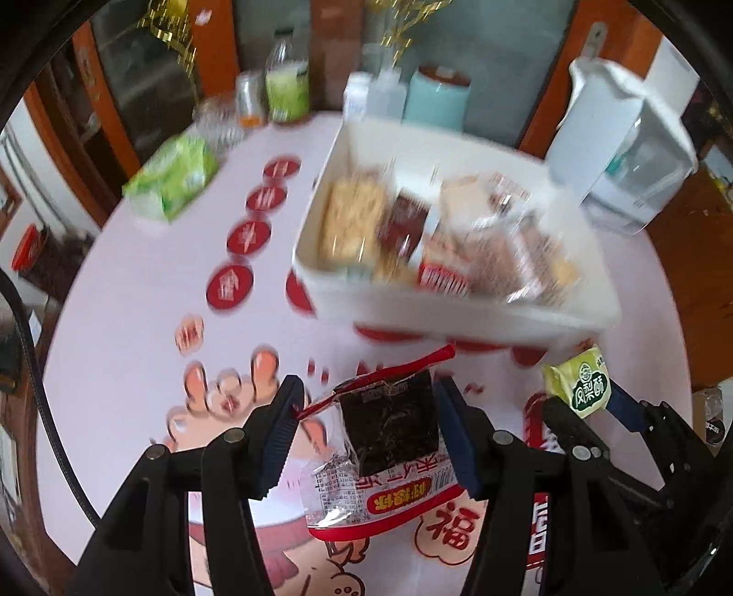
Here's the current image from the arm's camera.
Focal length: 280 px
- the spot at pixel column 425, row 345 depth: 0.267m.
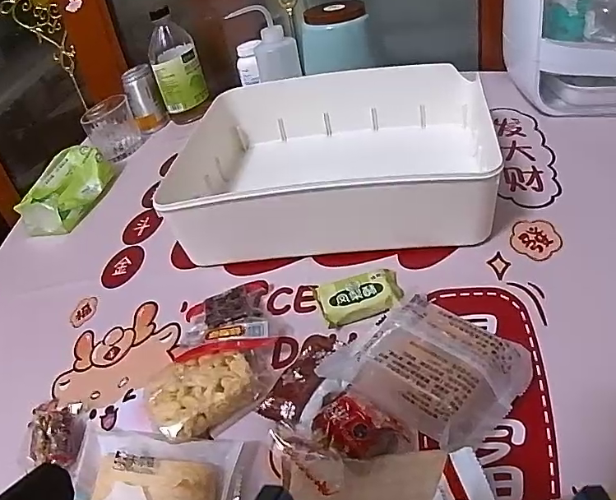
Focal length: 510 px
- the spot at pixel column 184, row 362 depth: 0.383m.
